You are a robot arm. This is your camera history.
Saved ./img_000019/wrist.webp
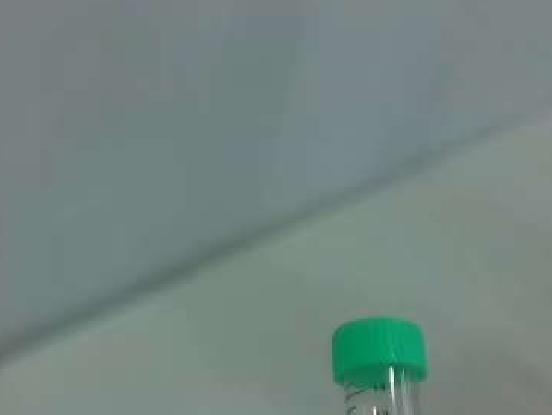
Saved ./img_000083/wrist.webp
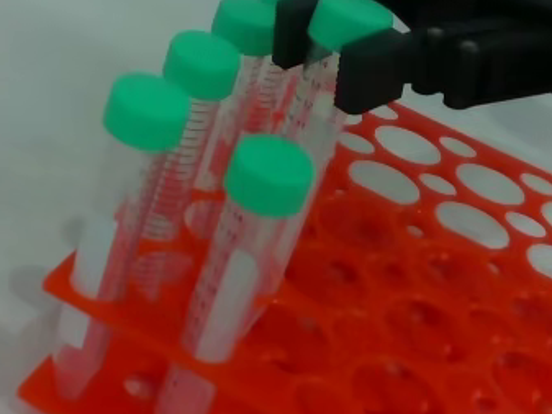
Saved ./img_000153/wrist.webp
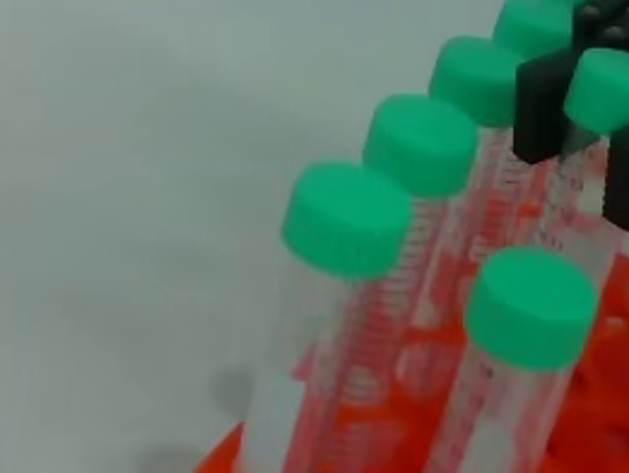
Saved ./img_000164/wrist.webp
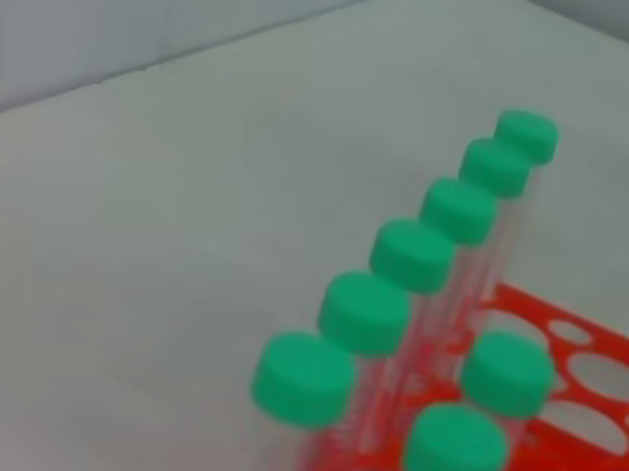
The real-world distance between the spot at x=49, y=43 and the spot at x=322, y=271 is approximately seventeen centimetres.
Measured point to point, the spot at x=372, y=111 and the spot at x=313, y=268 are eighteen centimetres apart.
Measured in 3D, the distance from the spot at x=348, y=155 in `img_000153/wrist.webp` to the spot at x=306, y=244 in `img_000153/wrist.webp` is twenty-five centimetres.
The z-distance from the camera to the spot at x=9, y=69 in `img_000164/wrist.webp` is sixty centimetres.
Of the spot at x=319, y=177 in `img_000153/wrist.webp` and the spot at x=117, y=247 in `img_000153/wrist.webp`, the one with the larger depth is the spot at x=117, y=247 in `img_000153/wrist.webp`.
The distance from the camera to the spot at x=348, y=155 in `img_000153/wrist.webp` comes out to fifty centimetres.
